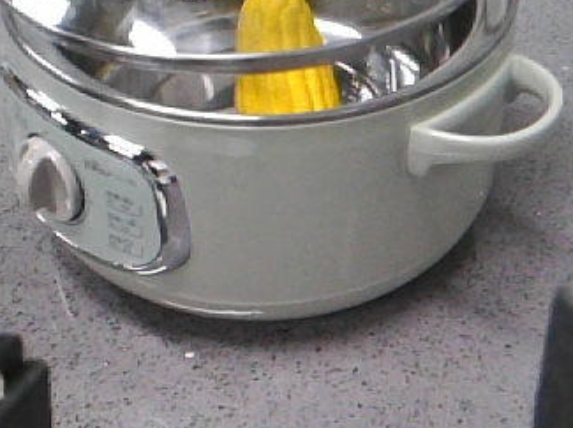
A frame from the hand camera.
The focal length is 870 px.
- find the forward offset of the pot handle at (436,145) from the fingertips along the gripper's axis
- 21.9 cm
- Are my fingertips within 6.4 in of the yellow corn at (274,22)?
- nope
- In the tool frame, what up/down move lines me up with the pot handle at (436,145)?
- down by 4.5 cm
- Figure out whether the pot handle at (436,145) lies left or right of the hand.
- right
